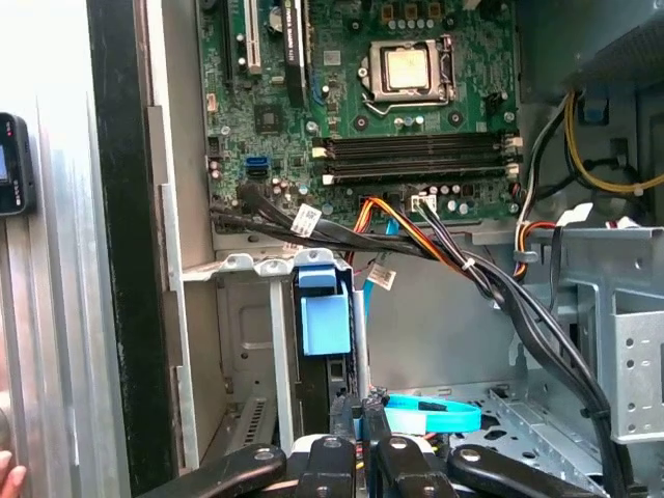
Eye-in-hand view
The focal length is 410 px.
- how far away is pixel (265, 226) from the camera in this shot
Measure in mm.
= 263
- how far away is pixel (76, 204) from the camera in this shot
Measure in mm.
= 329
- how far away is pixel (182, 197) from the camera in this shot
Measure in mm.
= 242
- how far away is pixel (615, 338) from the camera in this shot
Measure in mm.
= 185
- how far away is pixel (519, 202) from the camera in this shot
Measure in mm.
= 324
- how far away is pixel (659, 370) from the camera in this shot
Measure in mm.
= 186
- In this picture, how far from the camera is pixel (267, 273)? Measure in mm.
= 181
